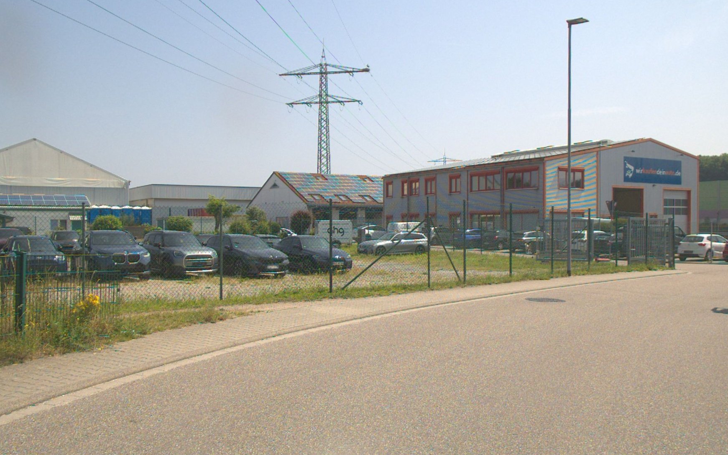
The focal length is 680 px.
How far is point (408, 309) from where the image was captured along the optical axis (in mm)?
12512

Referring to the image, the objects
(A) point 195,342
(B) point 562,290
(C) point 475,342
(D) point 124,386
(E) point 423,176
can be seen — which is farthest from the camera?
(E) point 423,176

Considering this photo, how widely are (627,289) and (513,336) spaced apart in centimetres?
897

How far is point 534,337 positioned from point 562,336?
0.52 m

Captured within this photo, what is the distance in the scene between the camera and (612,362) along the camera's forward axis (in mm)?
8065

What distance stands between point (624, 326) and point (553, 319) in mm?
1176

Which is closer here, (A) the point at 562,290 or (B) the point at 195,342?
(B) the point at 195,342

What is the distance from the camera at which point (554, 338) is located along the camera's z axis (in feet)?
31.9

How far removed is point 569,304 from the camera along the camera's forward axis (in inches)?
545

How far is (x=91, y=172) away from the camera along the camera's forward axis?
79.1 m

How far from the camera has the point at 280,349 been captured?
837 centimetres

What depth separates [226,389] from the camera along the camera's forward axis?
6.45m

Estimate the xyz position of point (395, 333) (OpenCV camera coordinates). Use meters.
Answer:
(0.46, 1.47, 9.85)

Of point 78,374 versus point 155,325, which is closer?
point 78,374

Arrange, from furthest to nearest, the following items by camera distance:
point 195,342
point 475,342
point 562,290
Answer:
point 562,290
point 475,342
point 195,342

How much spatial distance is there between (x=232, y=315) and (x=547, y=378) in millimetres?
5594

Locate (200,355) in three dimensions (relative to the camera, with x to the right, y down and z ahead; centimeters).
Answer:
(-190, 141, 783)

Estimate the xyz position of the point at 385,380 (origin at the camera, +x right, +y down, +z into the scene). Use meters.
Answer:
(0.22, 1.49, 6.87)

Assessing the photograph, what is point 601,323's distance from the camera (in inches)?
447

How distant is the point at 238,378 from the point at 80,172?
7876 cm

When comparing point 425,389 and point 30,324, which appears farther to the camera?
point 30,324

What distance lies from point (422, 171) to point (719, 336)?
182 feet

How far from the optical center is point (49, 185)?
252ft
